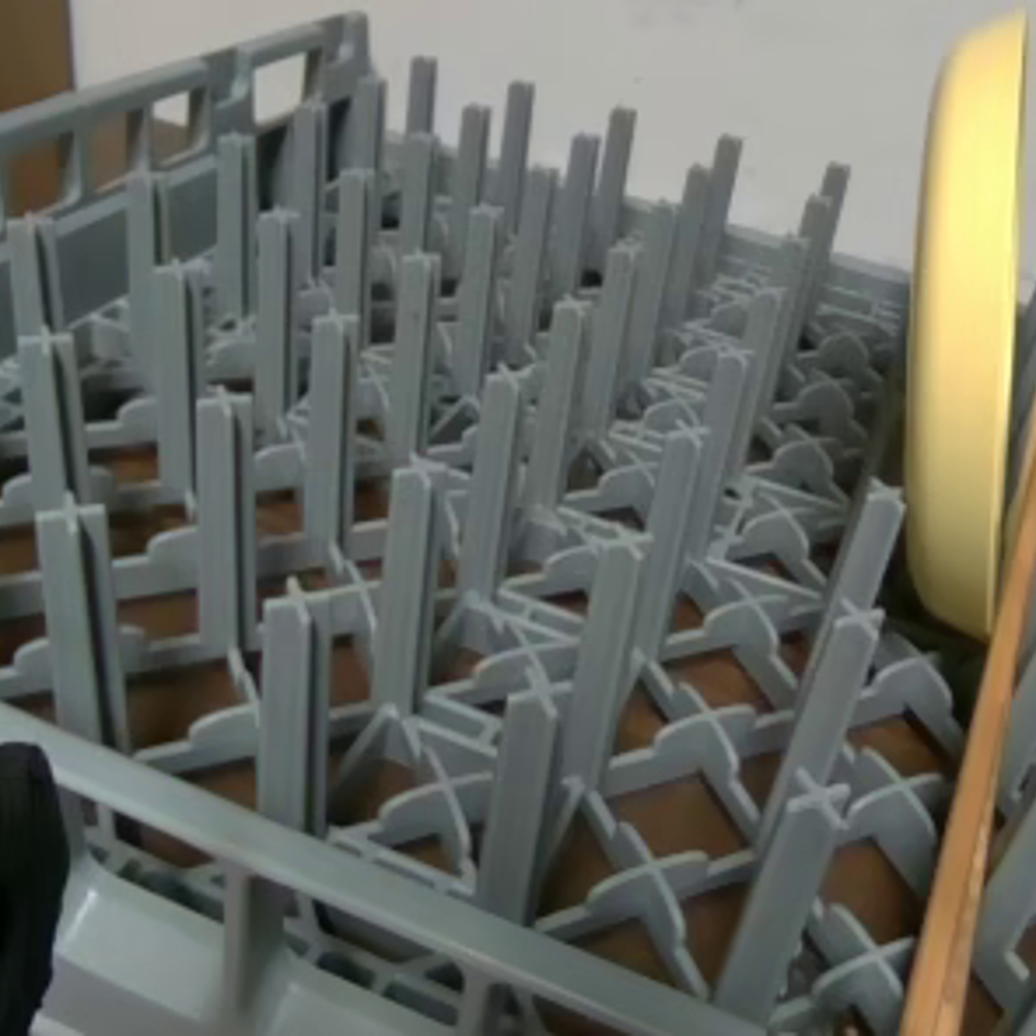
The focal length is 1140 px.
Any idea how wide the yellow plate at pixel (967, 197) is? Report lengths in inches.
0.9 inches
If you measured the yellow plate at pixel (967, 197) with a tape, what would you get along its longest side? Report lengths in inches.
6.0 inches
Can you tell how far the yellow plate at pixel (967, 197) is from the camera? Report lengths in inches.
10.2 inches
